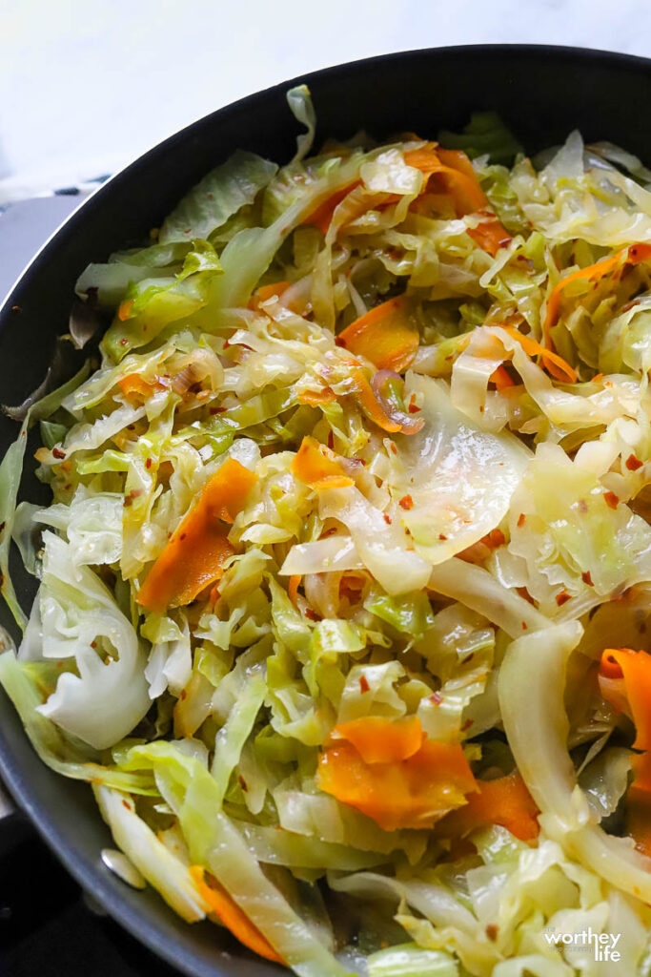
At what distance from the camera does the green cabbage strip located at (151, 854) appear? Answer: The estimated depth of the green cabbage strip located at (151, 854) from the camera is 366 mm.
the depth at the sliced carrot located at (398, 781)? Answer: From where the picture was taken, the sliced carrot located at (398, 781) is about 368 mm away.
Which is at a greater distance from the camera, the spot at pixel (365, 781) or the spot at pixel (471, 80)? Answer: Seen from the camera, of the spot at pixel (365, 781) and the spot at pixel (471, 80) the further one is the spot at pixel (471, 80).
Say how far the sliced carrot located at (398, 781) is from the green cabbage strip located at (151, 854). Answer: The 3D distance between the sliced carrot located at (398, 781) and the green cabbage strip located at (151, 854) comes to 76 mm.
How far does the spot at pixel (392, 250) lie from the point of view of this shot? Answer: In camera coordinates, the spot at pixel (392, 250) has a depth of 472 mm.
Tell me the distance between the camera and the spot at pixel (313, 374). Answer: By my estimate, the spot at pixel (313, 374) is 437 mm from the camera.
Say how far the spot at pixel (471, 80) is from the spot at pixel (313, 374). Answer: The actual distance between the spot at pixel (471, 80) and the spot at pixel (313, 374) is close to 142 mm.
